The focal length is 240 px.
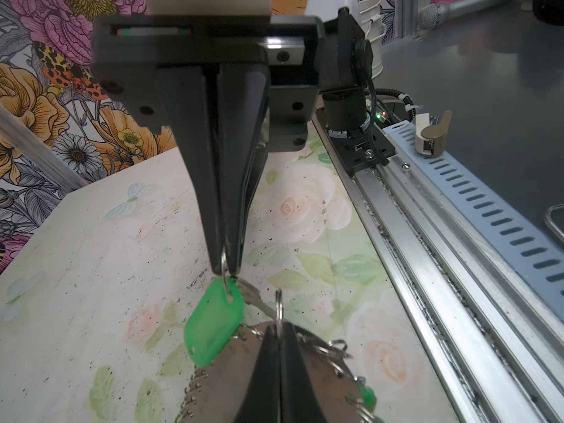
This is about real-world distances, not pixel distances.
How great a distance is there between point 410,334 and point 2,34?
0.899 meters

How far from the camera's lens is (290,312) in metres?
0.236

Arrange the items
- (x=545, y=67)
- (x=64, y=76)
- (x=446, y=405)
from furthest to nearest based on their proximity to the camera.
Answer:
(x=64, y=76)
(x=545, y=67)
(x=446, y=405)

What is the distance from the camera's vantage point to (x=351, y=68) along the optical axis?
0.293 m

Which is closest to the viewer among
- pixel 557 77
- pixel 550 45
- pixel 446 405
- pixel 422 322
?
pixel 446 405

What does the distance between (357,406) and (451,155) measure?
0.302m

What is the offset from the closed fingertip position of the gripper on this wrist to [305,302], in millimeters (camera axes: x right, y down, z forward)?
(25, 36, 142)

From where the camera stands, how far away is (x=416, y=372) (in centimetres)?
17.8

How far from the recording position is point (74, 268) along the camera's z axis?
0.416 m

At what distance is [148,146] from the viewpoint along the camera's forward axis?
69.8cm

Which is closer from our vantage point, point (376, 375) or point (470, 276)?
point (376, 375)

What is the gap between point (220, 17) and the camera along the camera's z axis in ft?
0.323

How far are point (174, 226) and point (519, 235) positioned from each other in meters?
0.429

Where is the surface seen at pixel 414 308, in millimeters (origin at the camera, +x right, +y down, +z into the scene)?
(112, 77, 204)

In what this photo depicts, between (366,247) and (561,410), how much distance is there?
0.151 meters

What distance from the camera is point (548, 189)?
0.743 ft

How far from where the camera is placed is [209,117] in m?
0.094

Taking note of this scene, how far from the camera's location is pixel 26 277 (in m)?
0.453

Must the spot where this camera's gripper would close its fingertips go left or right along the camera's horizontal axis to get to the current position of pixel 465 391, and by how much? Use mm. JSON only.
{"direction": "right", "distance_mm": 126}

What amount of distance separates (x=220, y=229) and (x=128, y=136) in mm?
744

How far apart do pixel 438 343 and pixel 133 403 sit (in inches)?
10.89

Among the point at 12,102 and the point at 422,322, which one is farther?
the point at 12,102

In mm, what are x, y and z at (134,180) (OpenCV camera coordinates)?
(-360, -72, 575)

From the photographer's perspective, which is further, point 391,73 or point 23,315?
point 391,73

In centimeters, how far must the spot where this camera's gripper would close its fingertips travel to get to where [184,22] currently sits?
12.8

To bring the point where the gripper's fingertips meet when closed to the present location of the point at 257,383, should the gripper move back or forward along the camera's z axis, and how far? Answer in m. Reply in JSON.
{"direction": "back", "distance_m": 0.028}

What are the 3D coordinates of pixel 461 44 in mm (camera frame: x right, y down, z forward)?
(352, -305, 455)
